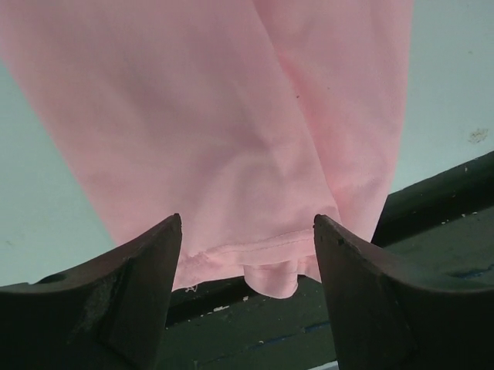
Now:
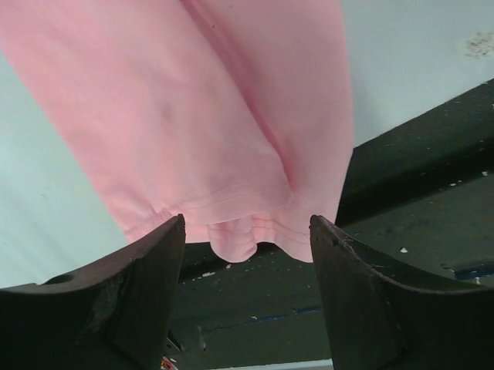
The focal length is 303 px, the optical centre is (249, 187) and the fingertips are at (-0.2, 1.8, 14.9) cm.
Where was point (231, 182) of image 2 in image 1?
[288, 229]
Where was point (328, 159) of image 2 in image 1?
[371, 207]
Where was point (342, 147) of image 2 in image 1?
[381, 197]
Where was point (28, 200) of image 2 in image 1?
out of view
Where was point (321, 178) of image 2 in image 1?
[365, 222]
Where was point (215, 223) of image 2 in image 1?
[261, 265]
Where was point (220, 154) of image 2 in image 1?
[280, 204]
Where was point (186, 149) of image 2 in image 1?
[243, 198]
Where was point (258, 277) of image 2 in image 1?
[272, 305]
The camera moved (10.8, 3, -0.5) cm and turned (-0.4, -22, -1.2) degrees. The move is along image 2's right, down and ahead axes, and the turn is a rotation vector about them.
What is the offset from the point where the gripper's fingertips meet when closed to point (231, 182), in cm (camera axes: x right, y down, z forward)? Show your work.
Match in image 1: (288, 229)
Lens distortion: small
Without the rotation = (288, 229) rotated by (0.4, 22, 1.2) degrees = (418, 235)
Disparity in x = 418 - 231 = 187 px
Pixels from centre = 418 - 249 = 169 px
Depth = (focal length · move right - pixels from centre · move ahead) / disparity = (303 · 10.8 - 169 · (-0.5)) / 187 = (3272.4 - (-84.5)) / 187 = 3356.9 / 187 = 18.0 cm
Right of the camera = (x - centre x) · depth / focal length = (231 - 249) · 18.0 / 303 = -1.1 cm
Down from the camera = (y - centre y) · depth / focal length = (182 - 187) · 18.0 / 303 = -0.3 cm
Offset = (right, down, depth) - fingertips = (-1.1, -0.3, 18.0) - (-0.2, 1.8, 14.9) = (-0.9, -2.1, 3.1) cm
Between the fingers? no
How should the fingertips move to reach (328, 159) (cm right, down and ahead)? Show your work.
Match in image 1: (371, 207)
Lens distortion: small
Without the rotation = (371, 207) rotated by (0.4, 22, 1.2) degrees = (540, 215)
Disparity in x = 540 - 328 = 212 px
Pixels from centre = 540 - 249 = 291 px
Depth = (focal length · move right - pixels from centre · move ahead) / disparity = (303 · 10.8 - 291 · (-0.5)) / 212 = (3272.4 - (-145.5)) / 212 = 3417.9 / 212 = 16.1 cm
Right of the camera = (x - centre x) · depth / focal length = (328 - 249) · 16.1 / 303 = 4.2 cm
Down from the camera = (y - centre y) · depth / focal length = (159 - 187) · 16.1 / 303 = -1.5 cm
Offset = (right, down, depth) - fingertips = (4.2, -1.5, 16.1) - (-0.2, 1.8, 14.9) = (4.4, -3.3, 1.2) cm
Between the fingers? no
